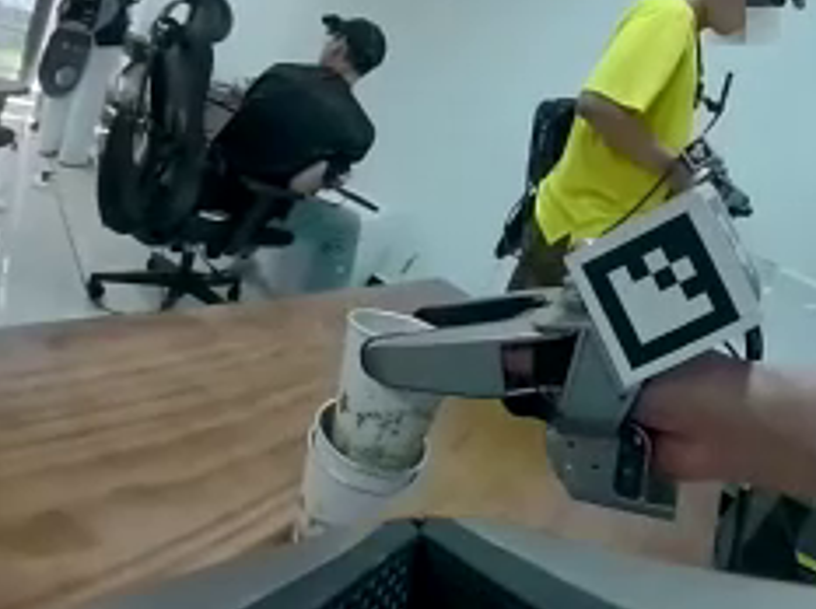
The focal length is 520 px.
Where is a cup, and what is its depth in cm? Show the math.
Pixel: (383, 425)
Opposite edges: (341, 384), (438, 399)
Apparent size = sqrt((438 - 341)**2 + (399 - 384)**2) = 98 px
Physical size ~ 5.6 cm
Distance from the camera = focal length * physical size / apparent size = 520 * 5.6 / 98 = 29.7 cm
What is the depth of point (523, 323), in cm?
26.4
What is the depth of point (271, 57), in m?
3.19
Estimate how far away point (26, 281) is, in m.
1.66
